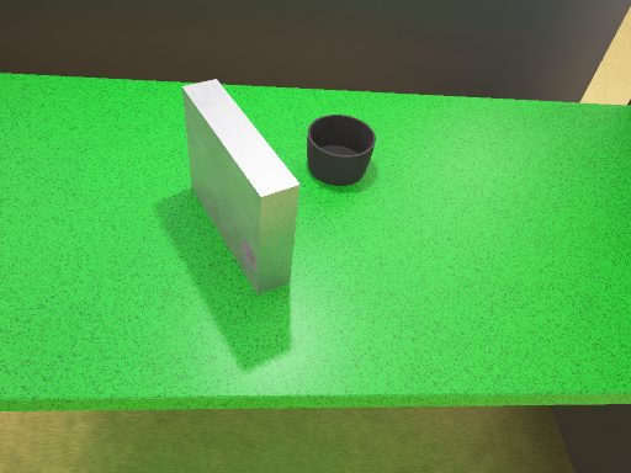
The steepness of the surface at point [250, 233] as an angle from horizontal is 89 deg.
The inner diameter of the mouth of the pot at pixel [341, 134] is 9.6 cm.
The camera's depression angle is 47 deg.
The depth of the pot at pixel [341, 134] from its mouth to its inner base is 5.4 cm.
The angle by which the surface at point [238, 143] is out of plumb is 90 deg.
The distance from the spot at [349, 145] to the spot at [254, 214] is 33.6 cm.
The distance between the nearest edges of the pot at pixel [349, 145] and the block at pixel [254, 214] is 12.4 cm.
